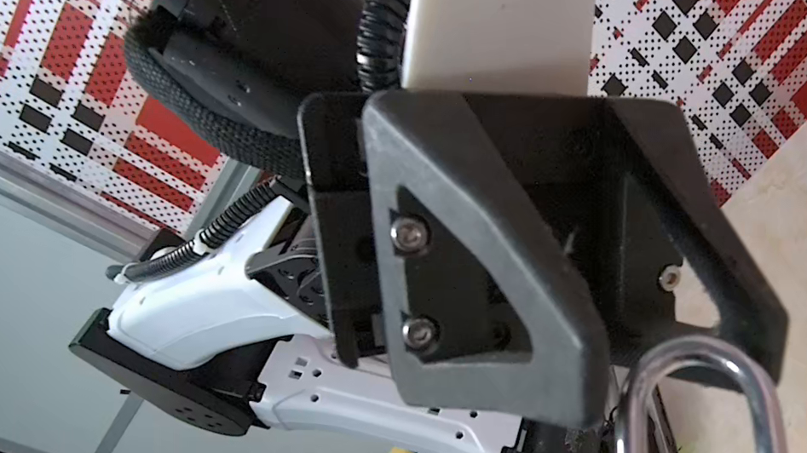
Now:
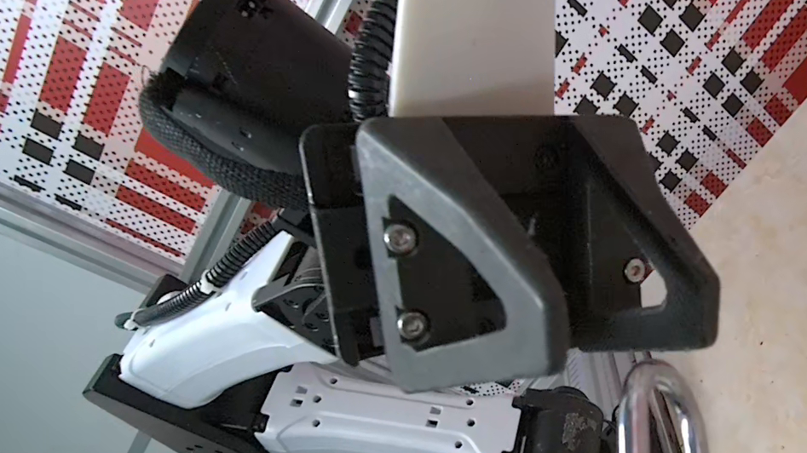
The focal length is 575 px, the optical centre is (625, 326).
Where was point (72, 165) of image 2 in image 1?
[69, 135]
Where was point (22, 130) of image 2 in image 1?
[20, 96]
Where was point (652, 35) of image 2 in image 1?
[665, 41]
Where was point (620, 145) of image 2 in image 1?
[667, 138]
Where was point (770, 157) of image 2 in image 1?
[776, 169]
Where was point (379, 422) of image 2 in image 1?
[380, 404]
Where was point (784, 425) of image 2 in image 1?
[785, 432]
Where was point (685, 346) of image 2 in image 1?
moved
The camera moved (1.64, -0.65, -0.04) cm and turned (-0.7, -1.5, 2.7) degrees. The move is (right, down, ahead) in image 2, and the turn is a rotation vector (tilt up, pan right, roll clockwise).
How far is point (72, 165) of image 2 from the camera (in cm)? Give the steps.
Match in image 1: (69, 135)
Lens distortion: small, but non-square pixels can throw off triangulation
Depth ≈ 57.8 cm
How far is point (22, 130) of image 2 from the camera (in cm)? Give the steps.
Match in image 1: (20, 96)
Lens distortion: small, but non-square pixels can throw off triangulation
Depth ≈ 55.3 cm
